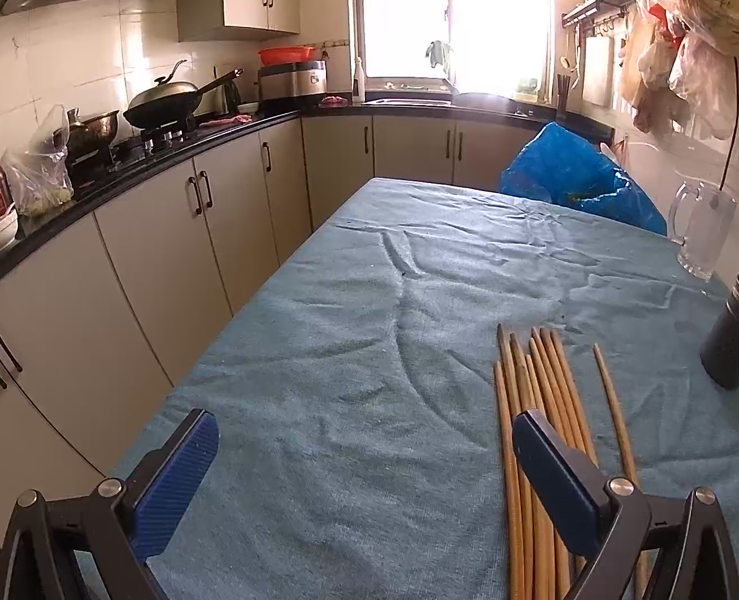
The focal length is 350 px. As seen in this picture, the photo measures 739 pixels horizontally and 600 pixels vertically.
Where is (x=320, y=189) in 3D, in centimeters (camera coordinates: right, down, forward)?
(-24.8, -56.4, 170.0)

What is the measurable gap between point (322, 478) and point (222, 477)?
0.211ft

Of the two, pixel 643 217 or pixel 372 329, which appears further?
pixel 643 217

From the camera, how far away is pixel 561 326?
298 mm

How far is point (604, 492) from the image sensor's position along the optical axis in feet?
0.197

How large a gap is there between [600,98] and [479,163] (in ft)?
2.339

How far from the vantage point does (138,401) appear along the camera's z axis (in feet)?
2.740

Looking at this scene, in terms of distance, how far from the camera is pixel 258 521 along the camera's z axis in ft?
0.530

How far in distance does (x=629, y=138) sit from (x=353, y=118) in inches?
46.70

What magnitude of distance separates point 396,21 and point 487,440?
7.367 ft

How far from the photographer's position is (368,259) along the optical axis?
39.3cm

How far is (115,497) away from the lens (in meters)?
0.056

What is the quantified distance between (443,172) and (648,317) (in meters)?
1.307

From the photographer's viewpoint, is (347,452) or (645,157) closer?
(347,452)

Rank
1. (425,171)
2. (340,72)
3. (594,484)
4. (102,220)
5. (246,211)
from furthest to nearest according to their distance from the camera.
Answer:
1. (340,72)
2. (425,171)
3. (246,211)
4. (102,220)
5. (594,484)

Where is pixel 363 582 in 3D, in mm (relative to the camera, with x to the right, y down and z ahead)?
(-3, 145, 135)

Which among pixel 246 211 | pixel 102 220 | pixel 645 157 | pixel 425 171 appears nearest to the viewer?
pixel 102 220

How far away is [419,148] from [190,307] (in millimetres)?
1140

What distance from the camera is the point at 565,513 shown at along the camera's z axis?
0.066 m

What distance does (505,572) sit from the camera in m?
0.134

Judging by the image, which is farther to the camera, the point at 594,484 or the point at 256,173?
the point at 256,173

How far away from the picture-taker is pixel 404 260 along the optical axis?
39.2 cm

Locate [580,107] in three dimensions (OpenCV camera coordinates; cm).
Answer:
(114.4, -105.8, 141.5)
